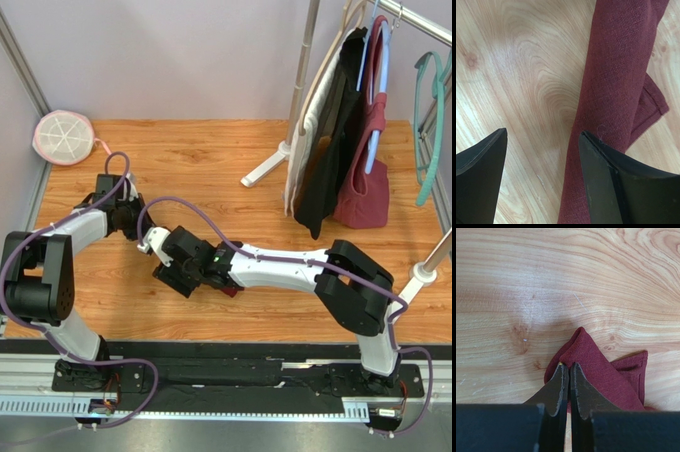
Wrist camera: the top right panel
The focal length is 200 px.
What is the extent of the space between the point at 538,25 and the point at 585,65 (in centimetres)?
5.4

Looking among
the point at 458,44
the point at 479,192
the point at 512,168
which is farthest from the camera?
the point at 512,168

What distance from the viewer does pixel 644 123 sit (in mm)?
208

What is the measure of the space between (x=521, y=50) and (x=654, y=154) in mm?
170

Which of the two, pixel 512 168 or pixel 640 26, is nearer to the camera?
pixel 640 26

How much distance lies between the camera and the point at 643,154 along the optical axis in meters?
0.217

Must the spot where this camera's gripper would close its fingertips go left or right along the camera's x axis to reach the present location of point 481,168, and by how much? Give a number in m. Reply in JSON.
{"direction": "left", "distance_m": 0.019}

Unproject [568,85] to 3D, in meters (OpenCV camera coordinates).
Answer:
(0.000, -0.025, 0.188)

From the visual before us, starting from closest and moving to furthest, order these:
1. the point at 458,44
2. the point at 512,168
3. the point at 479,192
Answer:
the point at 479,192 → the point at 458,44 → the point at 512,168

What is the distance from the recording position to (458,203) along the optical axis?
0.063 meters

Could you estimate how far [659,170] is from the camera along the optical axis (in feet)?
0.265

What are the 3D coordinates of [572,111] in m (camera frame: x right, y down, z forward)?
(0.003, 0.000, 0.194)

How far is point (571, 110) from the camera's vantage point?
0.193m

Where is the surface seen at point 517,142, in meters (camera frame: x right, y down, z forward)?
(-0.049, 0.030, 0.189)

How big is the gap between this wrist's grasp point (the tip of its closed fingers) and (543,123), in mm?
43

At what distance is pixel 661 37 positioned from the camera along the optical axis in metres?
0.197

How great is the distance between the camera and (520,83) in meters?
0.179

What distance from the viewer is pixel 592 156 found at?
10.8cm

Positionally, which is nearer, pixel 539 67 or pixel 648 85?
pixel 539 67

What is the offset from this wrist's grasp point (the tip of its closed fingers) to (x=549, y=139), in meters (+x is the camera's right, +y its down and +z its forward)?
(0.001, 0.010, 0.046)

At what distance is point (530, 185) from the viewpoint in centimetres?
19.9

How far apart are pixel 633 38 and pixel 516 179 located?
16.6 cm

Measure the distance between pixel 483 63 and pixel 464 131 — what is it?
6.6cm

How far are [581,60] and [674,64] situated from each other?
91 mm

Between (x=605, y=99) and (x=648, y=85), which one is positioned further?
(x=648, y=85)

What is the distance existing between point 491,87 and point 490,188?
0.101 m

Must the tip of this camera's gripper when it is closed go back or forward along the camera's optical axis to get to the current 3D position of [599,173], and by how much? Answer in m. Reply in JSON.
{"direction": "back", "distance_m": 0.053}
